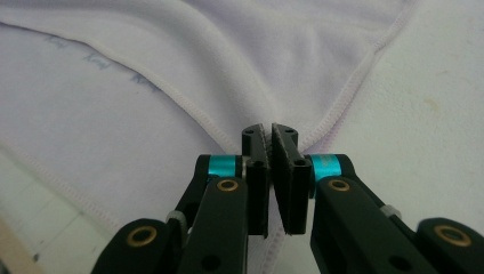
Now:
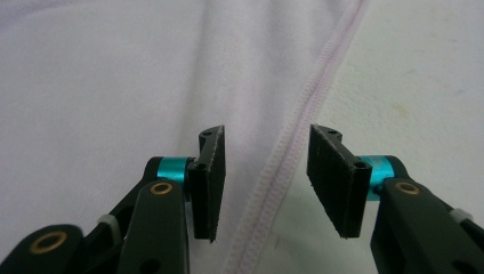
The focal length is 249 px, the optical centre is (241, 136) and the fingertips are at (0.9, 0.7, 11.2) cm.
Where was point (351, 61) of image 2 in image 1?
[389, 58]
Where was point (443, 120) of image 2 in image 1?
[471, 116]
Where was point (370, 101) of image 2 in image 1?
[404, 94]
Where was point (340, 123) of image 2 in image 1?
[376, 110]
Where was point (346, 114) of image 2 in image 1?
[382, 103]
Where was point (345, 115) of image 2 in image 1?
[381, 104]
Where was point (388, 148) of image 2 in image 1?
[418, 135]
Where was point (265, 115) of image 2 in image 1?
[305, 111]
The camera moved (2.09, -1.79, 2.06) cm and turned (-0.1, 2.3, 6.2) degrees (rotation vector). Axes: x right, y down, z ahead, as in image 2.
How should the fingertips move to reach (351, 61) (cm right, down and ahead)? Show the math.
Match in image 1: (389, 58)
Lens distortion: small
With the camera's turn undone = (389, 58) rotated by (0.1, -2.3, -6.2) degrees = (367, 45)
Disparity in x = 367 - 351 = 16 px
Pixels from centre = 367 - 241 = 126 px
Depth = (focal length * move right - pixels from centre * move ahead) / disparity = (249 * 2.09 - 126 * 2.06) / 16 = (520.41 - 259.56) / 16 = 260.85 / 16 = 16.3 cm
Right of the camera = (x - centre x) * depth / focal length = (351 - 241) * 16.3 / 249 = 7.2 cm
Down from the camera = (y - centre y) * depth / focal length = (61 - 136) * 16.3 / 249 = -4.9 cm
Offset = (right, down, depth) - fingertips = (7.2, -4.9, 16.3) - (0.9, 0.7, 11.2) = (6.3, -5.6, 5.1) cm
Would the fingertips close on that exact spot? no
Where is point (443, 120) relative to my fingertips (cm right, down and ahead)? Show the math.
Match in image 1: (471, 116)
Lens distortion: small
With the camera's turn undone = (471, 116) rotated by (0.1, -2.3, -6.2) degrees = (450, 93)
Disparity in y = 93 - 120 = -27 px
Pixels from centre = 93 - 136 = -43 px
Depth = (focal length * move down - pixels from centre * move ahead) / disparity = (249 * (-1.79) - (-43) * 2.06) / (-27) = (-445.71 - (-88.58)) / (-27) = -357.13 / (-27) = 13.2 cm
Right of the camera = (x - centre x) * depth / focal length = (443 - 241) * 13.2 / 249 = 10.7 cm
Down from the camera = (y - centre y) * depth / focal length = (120 - 136) * 13.2 / 249 = -0.8 cm
Offset = (right, down, depth) - fingertips = (10.7, -0.8, 13.2) - (0.9, 0.7, 11.2) = (9.8, -1.5, 2.0) cm
Would the fingertips close on that exact spot? no
